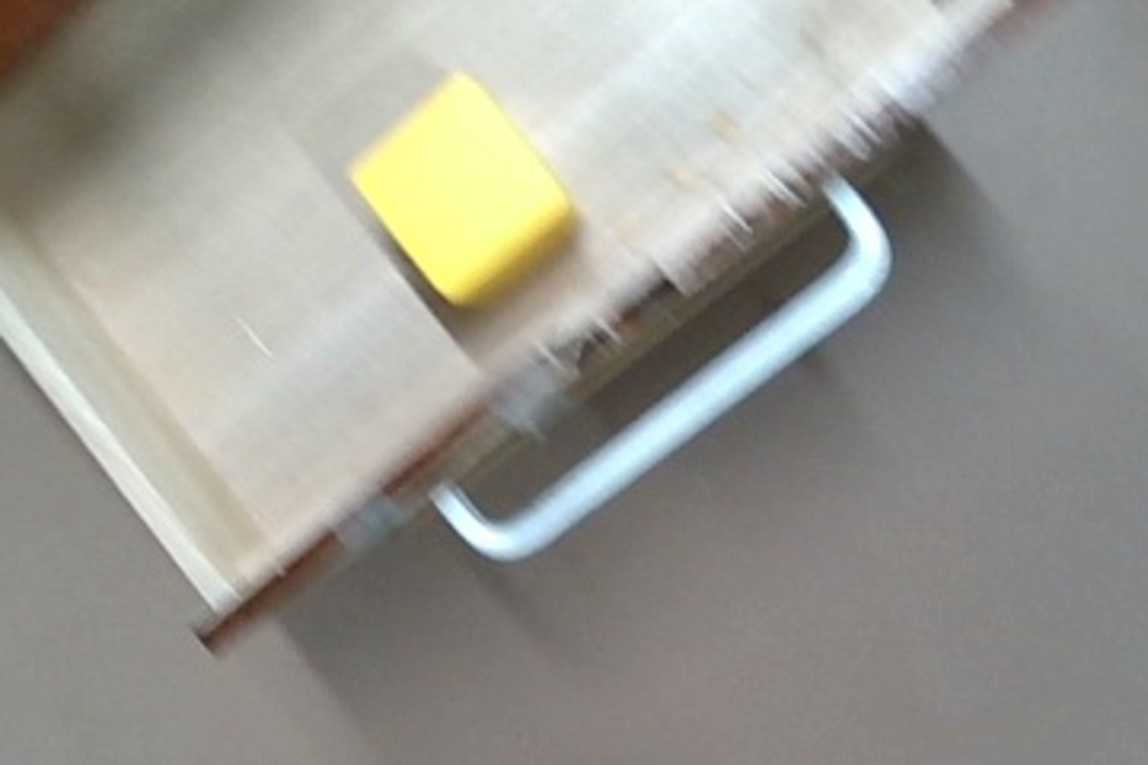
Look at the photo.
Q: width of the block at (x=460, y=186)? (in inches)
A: 2.4 in.
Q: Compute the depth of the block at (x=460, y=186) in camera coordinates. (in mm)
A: 380 mm.
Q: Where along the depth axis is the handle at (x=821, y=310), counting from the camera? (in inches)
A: 15.3 in.
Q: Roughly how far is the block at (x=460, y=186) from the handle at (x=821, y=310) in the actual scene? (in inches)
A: 4.7 in.
